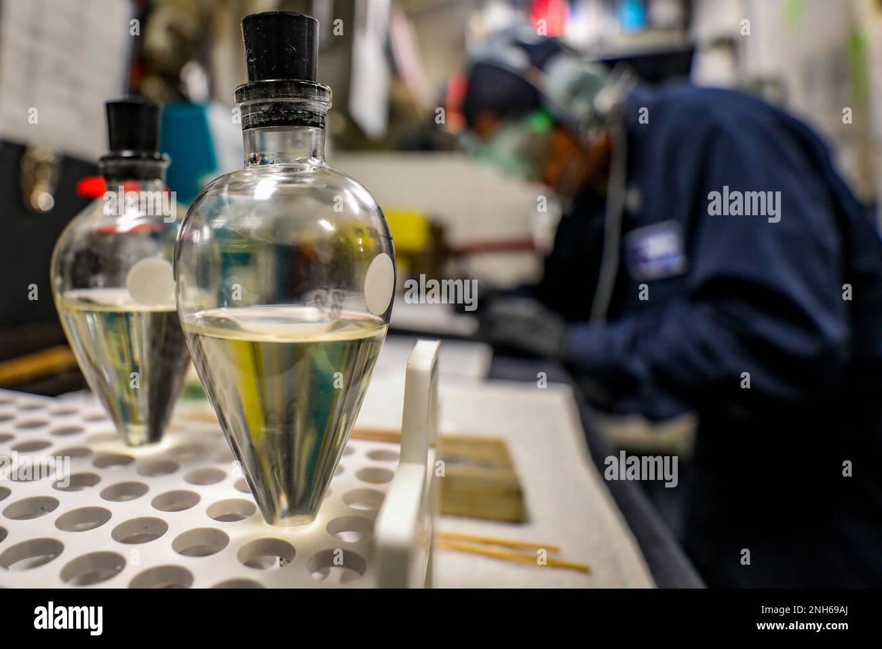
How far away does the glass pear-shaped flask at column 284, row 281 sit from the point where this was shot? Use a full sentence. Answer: Along the camera's viewing axis, the glass pear-shaped flask at column 284, row 281 is 20 centimeters out.
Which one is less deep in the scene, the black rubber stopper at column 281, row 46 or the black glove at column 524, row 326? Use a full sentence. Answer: The nearer to the camera, of the black rubber stopper at column 281, row 46 and the black glove at column 524, row 326, is the black rubber stopper.
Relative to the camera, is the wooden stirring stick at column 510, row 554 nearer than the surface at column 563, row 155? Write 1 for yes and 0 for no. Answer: 1
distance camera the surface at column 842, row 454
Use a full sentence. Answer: The camera's distance to the surface at column 842, row 454 comes out to 71 centimeters.
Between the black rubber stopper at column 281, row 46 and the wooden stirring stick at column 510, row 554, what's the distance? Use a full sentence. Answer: Measured in 3D, the distance from the black rubber stopper at column 281, row 46 to the wooden stirring stick at column 510, row 554 is 26 centimeters.
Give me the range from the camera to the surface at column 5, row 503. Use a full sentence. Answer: The surface at column 5, row 503 has a depth from the camera of 23 centimeters.
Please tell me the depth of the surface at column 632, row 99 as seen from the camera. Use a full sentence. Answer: The z-distance from the camera to the surface at column 632, row 99 is 88 centimeters.
